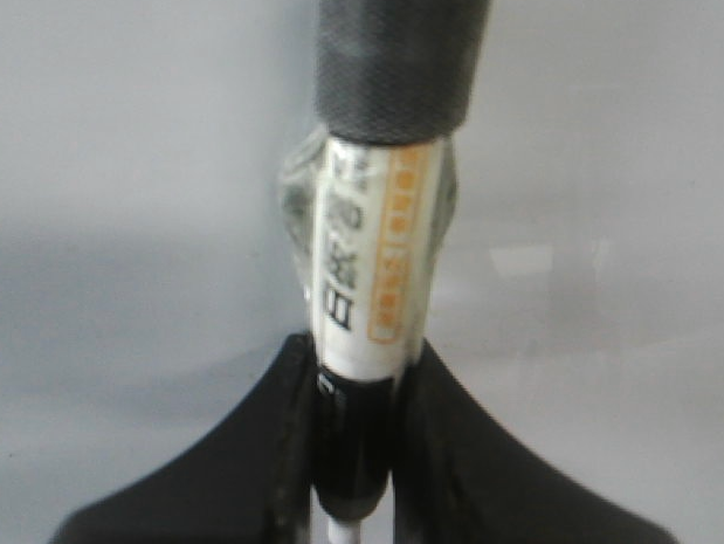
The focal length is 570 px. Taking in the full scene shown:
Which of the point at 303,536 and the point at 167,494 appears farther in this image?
the point at 303,536

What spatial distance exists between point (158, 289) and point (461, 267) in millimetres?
59

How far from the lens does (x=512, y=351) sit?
12.5cm

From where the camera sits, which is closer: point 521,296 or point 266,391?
point 266,391

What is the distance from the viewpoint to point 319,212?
0.269 ft

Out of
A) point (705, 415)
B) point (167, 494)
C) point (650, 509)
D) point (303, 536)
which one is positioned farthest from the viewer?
point (650, 509)

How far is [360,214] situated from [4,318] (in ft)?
0.27

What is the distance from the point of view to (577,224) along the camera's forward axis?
10.6 centimetres

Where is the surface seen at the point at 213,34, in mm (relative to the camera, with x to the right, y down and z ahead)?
(-22, -35, 83)

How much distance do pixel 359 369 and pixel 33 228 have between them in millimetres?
63

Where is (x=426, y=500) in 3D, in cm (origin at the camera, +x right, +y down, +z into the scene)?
(0.9, 3.1, 8.1)

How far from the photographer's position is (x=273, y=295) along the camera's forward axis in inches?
4.48

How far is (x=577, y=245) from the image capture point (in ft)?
0.36

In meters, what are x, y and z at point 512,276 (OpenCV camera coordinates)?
(0.029, 0.001, 0.113)

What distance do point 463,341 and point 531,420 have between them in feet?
0.11

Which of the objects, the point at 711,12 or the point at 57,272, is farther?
the point at 57,272

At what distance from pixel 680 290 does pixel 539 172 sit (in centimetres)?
4.3

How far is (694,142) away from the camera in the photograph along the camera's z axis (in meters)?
0.10

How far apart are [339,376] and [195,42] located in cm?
5.6

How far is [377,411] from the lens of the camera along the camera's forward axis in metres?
0.10

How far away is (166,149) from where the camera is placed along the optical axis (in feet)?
0.31

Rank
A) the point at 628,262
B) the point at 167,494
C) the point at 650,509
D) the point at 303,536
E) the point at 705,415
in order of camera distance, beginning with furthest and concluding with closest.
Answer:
the point at 650,509, the point at 705,415, the point at 628,262, the point at 303,536, the point at 167,494

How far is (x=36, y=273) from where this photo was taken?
0.11m
